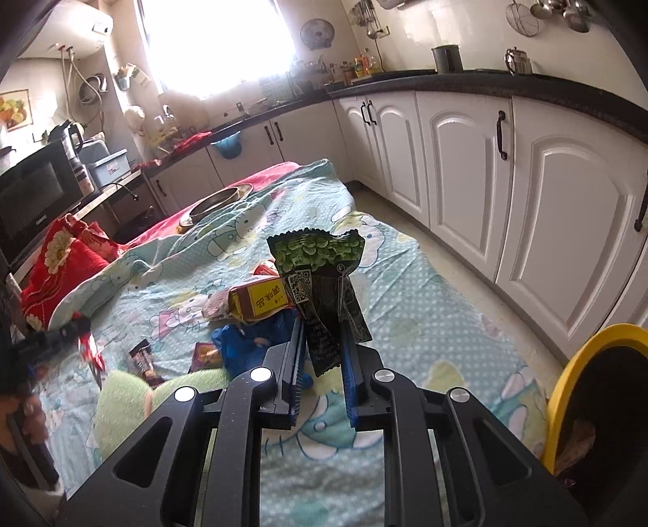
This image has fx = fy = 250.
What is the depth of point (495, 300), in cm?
75.1
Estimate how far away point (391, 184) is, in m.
1.21
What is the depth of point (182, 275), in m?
0.35
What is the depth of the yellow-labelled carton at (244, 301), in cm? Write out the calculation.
Physical span: about 2.9 cm
Edge pixels: (237, 285), (253, 322)
Span in pixels = sqrt((253 - 237)^2 + (322 - 285)^2) = 40 px
Distance from the camera = focal length * physical span / span in pixels = 250 * 2.9 / 40 = 18.1 cm
